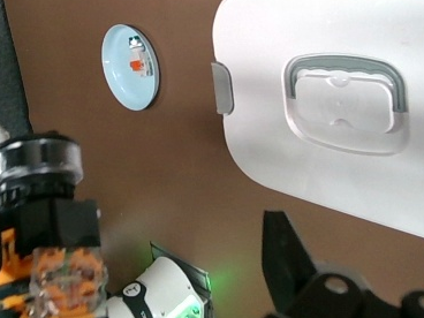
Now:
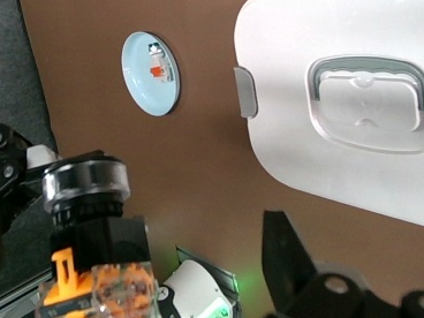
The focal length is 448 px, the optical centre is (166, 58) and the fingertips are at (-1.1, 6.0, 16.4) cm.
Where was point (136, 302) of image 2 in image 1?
[81, 288]
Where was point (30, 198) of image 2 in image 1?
out of view
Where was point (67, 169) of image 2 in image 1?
[16, 147]
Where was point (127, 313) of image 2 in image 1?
[69, 300]
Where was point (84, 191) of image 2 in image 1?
[33, 171]
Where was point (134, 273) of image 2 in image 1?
[81, 258]
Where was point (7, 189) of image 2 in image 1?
out of view
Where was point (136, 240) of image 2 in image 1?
[85, 224]
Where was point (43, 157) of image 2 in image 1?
out of view
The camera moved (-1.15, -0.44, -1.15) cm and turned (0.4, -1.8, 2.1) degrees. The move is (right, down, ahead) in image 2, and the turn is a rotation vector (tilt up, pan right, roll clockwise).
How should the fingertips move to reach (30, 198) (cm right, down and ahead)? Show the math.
Same point in image 1: out of view, so can't triangulate
Depth by eye ≈ 22.1 cm
Right of the camera = (x − centre x) × depth / focal length = (30 − 166) × 22.1 / 448 = -6.7 cm
Down from the camera = (y − centre y) × depth / focal length = (198 − 58) × 22.1 / 448 = 6.9 cm
From the fingertips = (right, down, depth) − fingertips = (-6.7, 6.9, 22.1) − (-1.1, 6.0, 16.4) = (-5.6, 0.9, 5.7) cm
If I closed now, would that point be between the fingertips? no
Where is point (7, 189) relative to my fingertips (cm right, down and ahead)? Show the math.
Same point in image 1: out of view, so can't triangulate
Depth by eye ≈ 21.3 cm
Right of the camera = (x − centre x) × depth / focal length = (7 − 166) × 21.3 / 448 = -7.6 cm
Down from the camera = (y − centre y) × depth / focal length = (189 − 58) × 21.3 / 448 = 6.2 cm
From the fingertips = (right, down, depth) − fingertips = (-7.6, 6.2, 21.3) − (-1.1, 6.0, 16.4) = (-6.5, 0.2, 4.9) cm
If I closed now, would that point be between the fingertips? no
